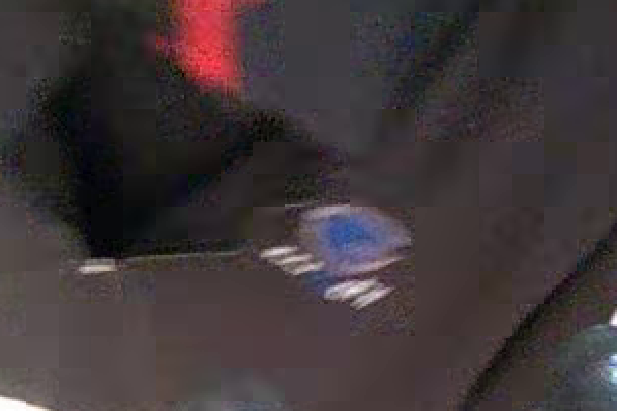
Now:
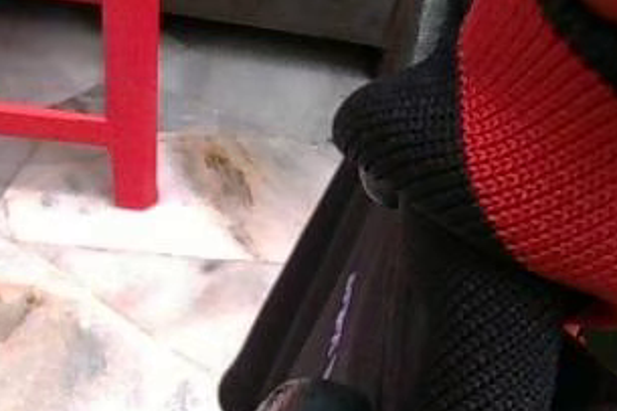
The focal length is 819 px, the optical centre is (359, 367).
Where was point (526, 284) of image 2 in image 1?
moved
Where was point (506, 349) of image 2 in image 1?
moved
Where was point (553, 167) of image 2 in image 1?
out of view
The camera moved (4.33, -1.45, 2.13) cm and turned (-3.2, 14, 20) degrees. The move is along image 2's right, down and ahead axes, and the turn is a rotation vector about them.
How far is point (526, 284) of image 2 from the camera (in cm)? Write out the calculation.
Same point in image 1: it moved, so can't triangulate
Depth by eye ~ 6.5 cm
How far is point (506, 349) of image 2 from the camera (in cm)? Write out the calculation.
Same point in image 1: it moved, so can't triangulate
Depth by eye ~ 6.5 cm
